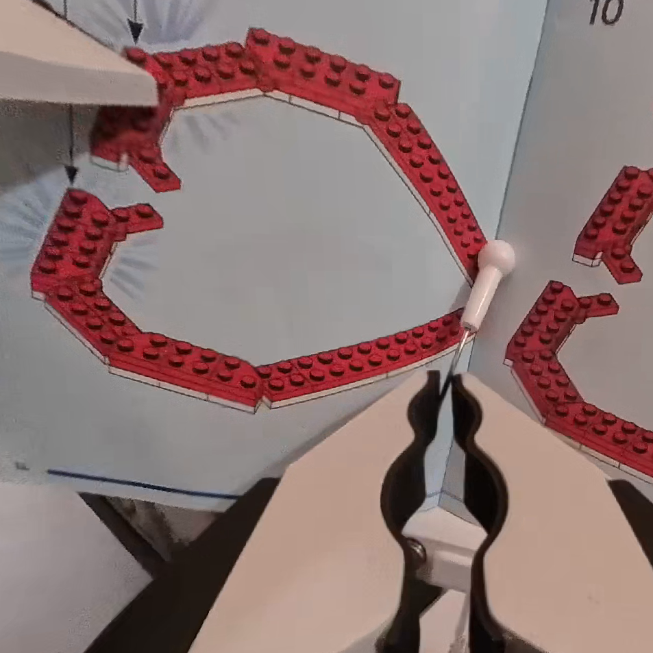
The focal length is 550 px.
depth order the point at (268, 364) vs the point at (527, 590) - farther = The point at (268, 364)
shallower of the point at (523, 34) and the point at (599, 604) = The point at (599, 604)
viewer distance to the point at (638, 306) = 0.130 metres
